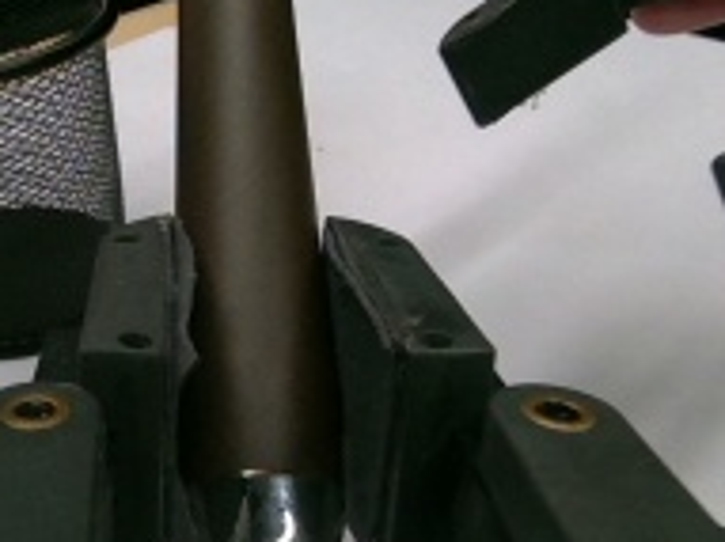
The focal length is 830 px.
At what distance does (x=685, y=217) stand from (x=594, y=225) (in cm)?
3.6

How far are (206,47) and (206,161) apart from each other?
0.020 metres

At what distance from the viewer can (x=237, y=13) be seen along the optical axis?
114 millimetres

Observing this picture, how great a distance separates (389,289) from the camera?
0.088 m

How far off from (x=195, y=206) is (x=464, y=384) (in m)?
0.038

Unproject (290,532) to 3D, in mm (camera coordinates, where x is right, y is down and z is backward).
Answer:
(-7, 26, -81)

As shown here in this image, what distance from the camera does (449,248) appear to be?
1.048 ft

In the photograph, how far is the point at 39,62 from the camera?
0.203 m

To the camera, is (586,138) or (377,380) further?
(586,138)

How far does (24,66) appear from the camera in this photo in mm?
200

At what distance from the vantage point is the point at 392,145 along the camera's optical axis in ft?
1.249

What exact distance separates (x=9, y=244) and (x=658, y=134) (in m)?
0.297

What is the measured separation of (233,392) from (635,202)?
0.974 feet

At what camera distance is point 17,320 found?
24.5cm

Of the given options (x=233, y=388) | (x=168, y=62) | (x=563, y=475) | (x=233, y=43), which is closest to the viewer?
(x=563, y=475)

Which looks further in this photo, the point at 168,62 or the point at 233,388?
the point at 168,62

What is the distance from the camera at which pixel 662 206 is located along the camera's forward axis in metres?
0.354

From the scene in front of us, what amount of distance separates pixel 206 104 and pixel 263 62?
0.033ft

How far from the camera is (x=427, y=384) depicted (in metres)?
0.077

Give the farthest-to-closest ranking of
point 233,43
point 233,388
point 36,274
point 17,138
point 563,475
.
point 36,274 → point 17,138 → point 233,43 → point 233,388 → point 563,475

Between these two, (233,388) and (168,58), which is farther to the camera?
(168,58)

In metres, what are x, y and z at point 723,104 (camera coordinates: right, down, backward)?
(0.168, -0.079, -0.437)

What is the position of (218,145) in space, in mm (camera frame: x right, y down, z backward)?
(-18, -15, -99)
